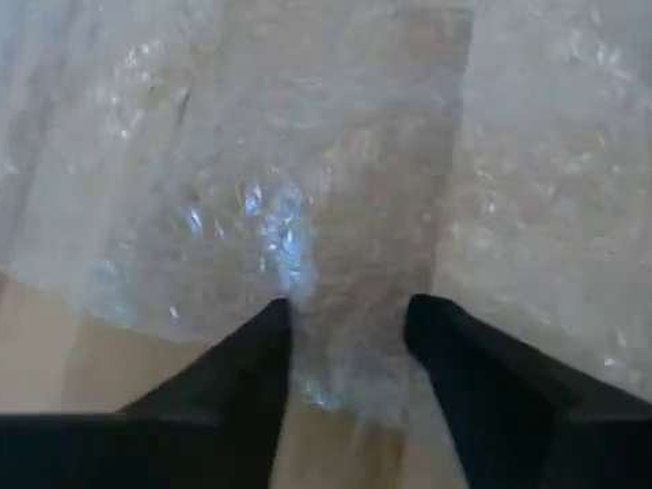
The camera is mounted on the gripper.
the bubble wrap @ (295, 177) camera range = 4.0 in
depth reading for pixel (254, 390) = 2.7 in
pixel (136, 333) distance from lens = 4.1 in
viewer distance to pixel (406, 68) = 4.2 in
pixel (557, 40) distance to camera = 4.1 in
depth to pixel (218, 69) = 4.3 in
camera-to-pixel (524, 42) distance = 4.1 in
